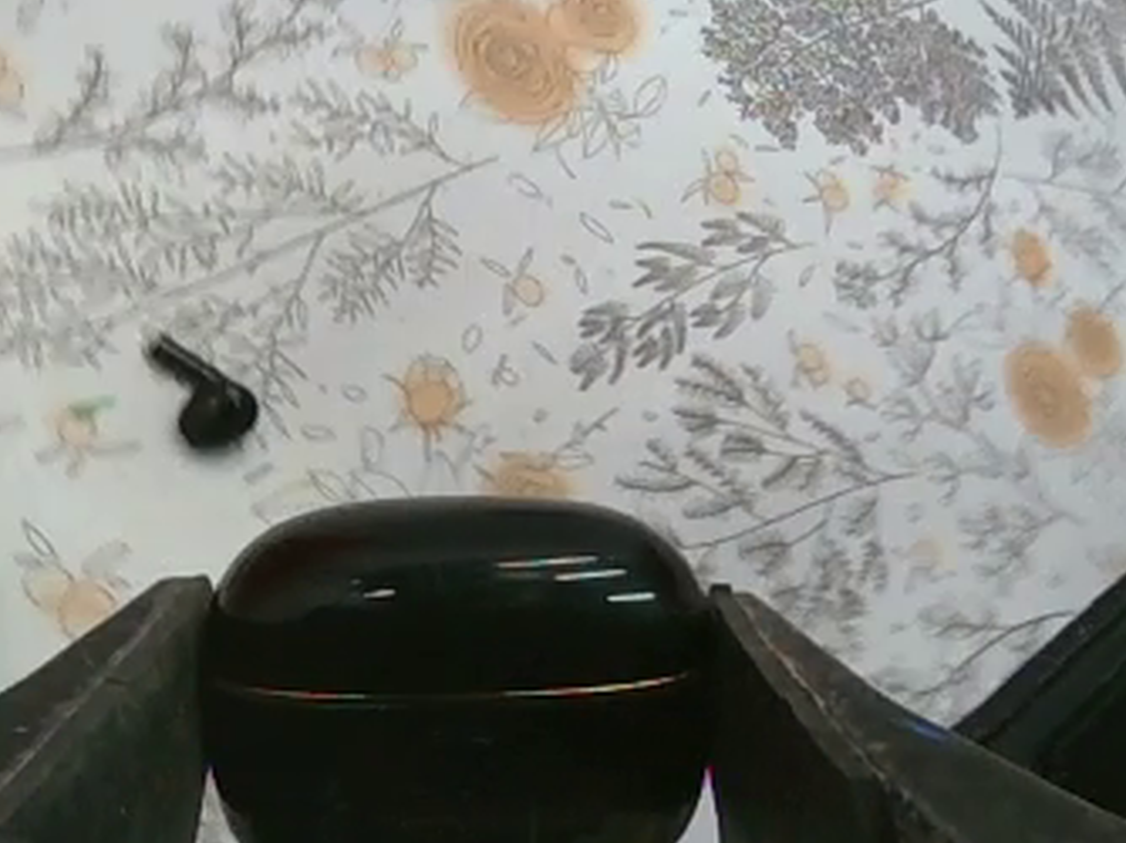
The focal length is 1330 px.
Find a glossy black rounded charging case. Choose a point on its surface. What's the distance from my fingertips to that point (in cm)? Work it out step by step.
Where the fingertips would meet: pixel (460, 621), depth ~ 14.9 cm
Glossy black rounded charging case: pixel (460, 726), depth ~ 12.9 cm
Ahead = object depth - fingertip depth = 12.9 - 14.9 = -2.0 cm
Right of the fingertips ~ 0.0 cm
Down from the fingertips ~ 0.8 cm
Distance = sqrt(ahead**2 + right**2 + down**2) = sqrt((-2.0)**2 + 0.0**2 + 0.8**2) = 2.2 cm
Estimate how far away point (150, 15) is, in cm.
33.9
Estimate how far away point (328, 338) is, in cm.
33.2
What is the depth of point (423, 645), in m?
0.128
